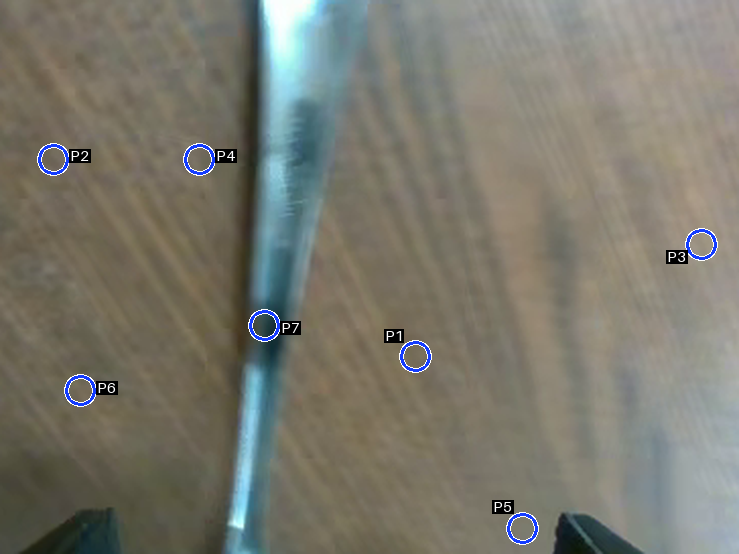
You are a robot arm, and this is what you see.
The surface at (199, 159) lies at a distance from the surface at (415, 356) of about 0.054 metres.
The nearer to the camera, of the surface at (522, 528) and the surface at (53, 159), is the surface at (53, 159).
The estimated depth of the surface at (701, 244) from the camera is 0.131 metres.
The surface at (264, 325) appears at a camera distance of 0.122 metres.
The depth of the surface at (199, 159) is 0.114 metres.
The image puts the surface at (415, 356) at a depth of 0.128 metres.
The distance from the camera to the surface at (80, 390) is 0.121 metres.
